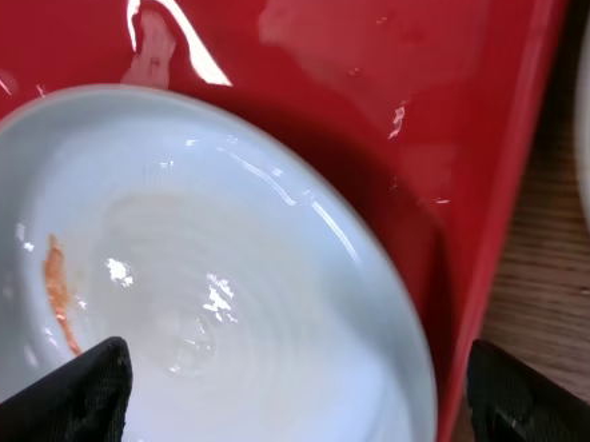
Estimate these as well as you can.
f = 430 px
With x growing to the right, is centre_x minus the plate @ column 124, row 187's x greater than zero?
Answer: yes
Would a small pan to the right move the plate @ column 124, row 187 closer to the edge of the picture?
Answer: yes
